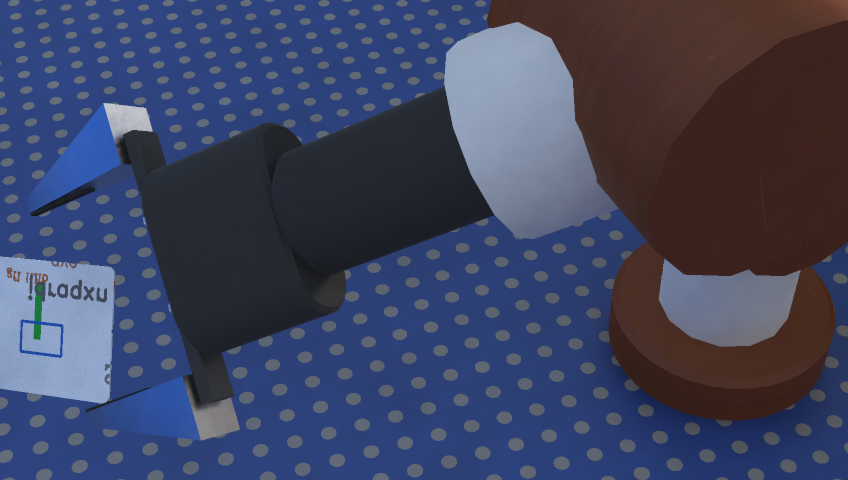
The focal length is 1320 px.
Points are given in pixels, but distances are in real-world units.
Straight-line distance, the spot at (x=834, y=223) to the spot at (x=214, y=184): 32 centimeters.
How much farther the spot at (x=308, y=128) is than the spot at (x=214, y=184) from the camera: 43 centimeters.
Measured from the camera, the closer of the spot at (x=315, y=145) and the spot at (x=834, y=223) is the spot at (x=315, y=145).
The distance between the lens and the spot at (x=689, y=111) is 36 centimeters.
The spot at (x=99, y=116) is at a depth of 50 centimeters.
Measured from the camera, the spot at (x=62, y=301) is 53 centimeters away.
